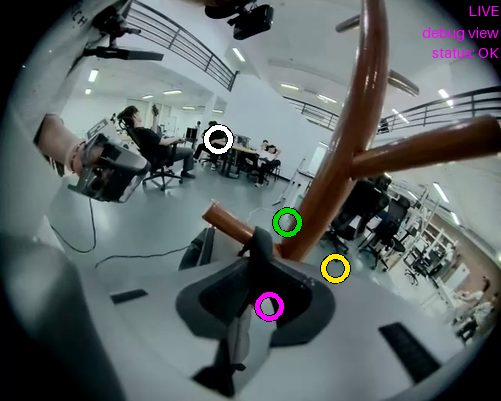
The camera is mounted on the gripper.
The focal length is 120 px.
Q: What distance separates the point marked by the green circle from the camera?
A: 1.85 meters
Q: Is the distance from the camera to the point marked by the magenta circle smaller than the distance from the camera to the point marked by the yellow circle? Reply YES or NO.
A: YES
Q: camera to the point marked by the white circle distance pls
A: 2.82 meters
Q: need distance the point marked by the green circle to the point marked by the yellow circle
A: 0.96 meters
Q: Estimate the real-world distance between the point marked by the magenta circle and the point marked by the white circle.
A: 3.33 meters
